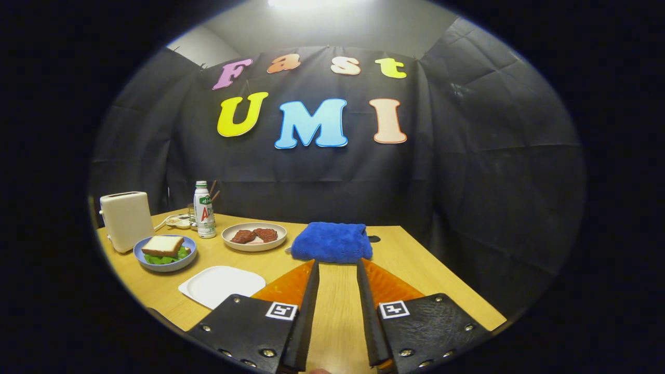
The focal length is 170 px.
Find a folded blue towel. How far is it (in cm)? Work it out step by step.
Pixel: (332, 242)
Endpoints: (293, 241), (370, 245)
Span in the image = sqrt((370 - 293)^2 + (245 - 241)^2) = 77 px
Physical span ≈ 18.1 cm
Depth = focal length * physical span / span in the image = 170 * 18.1 / 77 = 40.0 cm
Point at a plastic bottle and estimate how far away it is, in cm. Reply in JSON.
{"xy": [204, 210], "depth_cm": 40.5}
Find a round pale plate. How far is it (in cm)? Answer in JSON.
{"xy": [254, 237], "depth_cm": 46.9}
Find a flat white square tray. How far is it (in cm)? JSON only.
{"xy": [221, 284], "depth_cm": 20.8}
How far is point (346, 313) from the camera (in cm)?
19.3
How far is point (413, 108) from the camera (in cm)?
71.5
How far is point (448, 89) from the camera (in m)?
0.54
